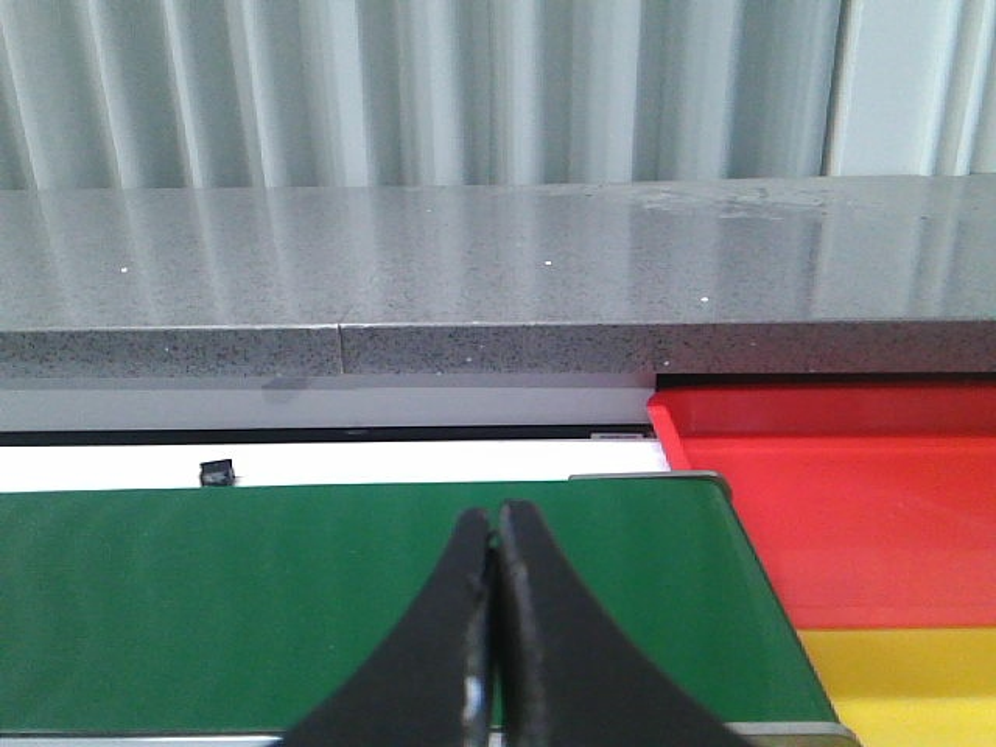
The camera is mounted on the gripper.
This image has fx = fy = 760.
(1) How far into the scene is the yellow tray at pixel [918, 685], counting from the camera? Round it. Write numbers in words.
Solution: Thirty-three centimetres.
(2) How far into the scene is the red tray at pixel [847, 498], counting from the camera? Round it. Write numbers in words.
Solution: Forty-seven centimetres.
(3) How far into the scene is the green belt at pixel [235, 607], counting from the camera? Round it. Write numbers in words.
Solution: Thirty centimetres.
(4) What side-to-side motion aligns the claw with the red tray at pixel [847, 498]? Round it. Write numbers in words.
Solution: Right: twenty-one centimetres.
(5) How much up-down offset separates the green belt at pixel [235, 607] from the TCP's approach line in the tool frame? Round it. Write numbers in words.
Solution: Down: thirteen centimetres.
(6) Aligning with the yellow tray at pixel [918, 685]. Lateral correction? Vertical correction? Round it. Write numbers in words.
Solution: Right: eighteen centimetres / down: eighteen centimetres.
(7) Say whether the arm needs to shift left or right to align with the green belt at pixel [235, 607].
Solution: Left.
